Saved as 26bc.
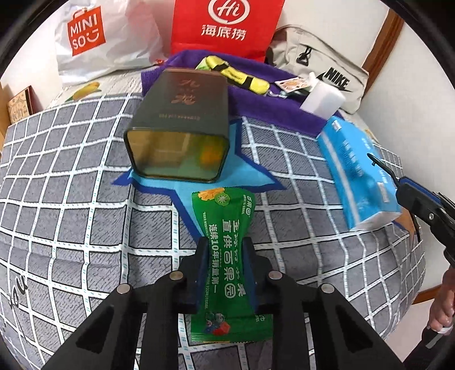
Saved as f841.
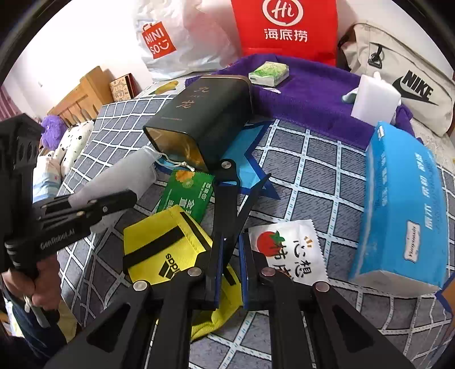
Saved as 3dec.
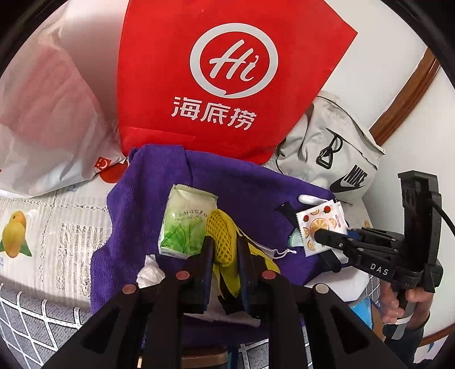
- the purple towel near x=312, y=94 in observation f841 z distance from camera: 0.24m.
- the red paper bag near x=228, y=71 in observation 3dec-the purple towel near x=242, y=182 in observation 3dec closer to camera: The red paper bag.
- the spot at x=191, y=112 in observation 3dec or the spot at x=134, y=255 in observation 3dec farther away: The spot at x=191, y=112 in observation 3dec.
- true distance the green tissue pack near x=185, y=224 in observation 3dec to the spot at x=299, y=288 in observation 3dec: 0.13m.
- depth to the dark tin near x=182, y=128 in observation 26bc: 0.11m.
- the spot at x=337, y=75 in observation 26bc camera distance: 0.31m.
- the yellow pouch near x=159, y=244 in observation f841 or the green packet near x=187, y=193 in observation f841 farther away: The green packet.
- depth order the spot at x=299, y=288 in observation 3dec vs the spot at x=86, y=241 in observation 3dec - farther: The spot at x=86, y=241 in observation 3dec.
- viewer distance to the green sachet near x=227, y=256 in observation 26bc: 0.11m.
